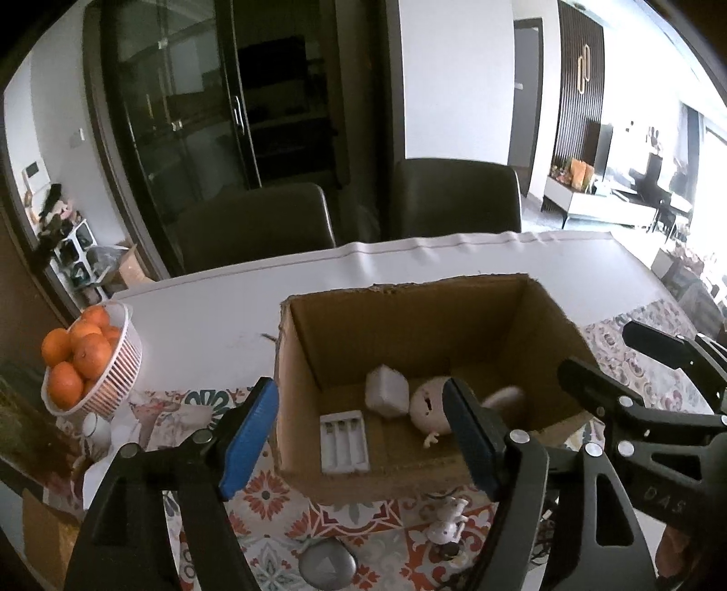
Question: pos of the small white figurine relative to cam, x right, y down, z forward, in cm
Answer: (8.1, 19.5, 19.7)

